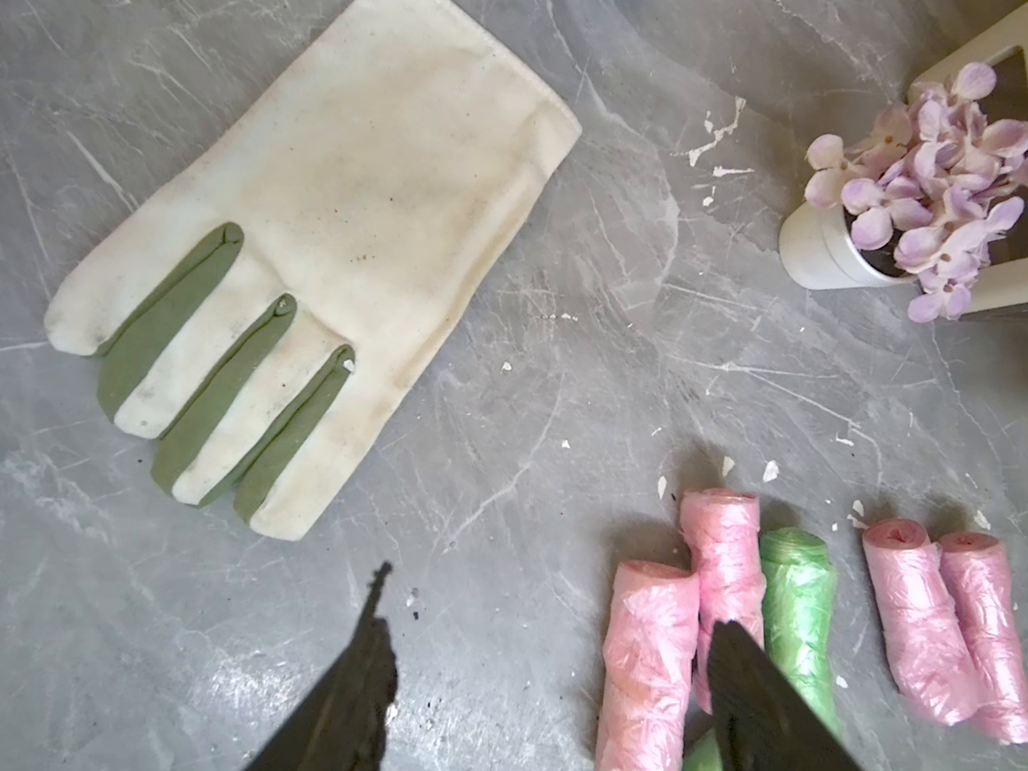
1. To touch the pink roll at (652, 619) and then the glove, should the gripper travel to the left or right?
left
2. To push the pink roll toward the glove, which side of the pink roll does my hand go on, left or right, from the camera's view?
right
3. If the image is revealed gradually from the bottom up, which of the glove or the pink roll appears first?
the pink roll
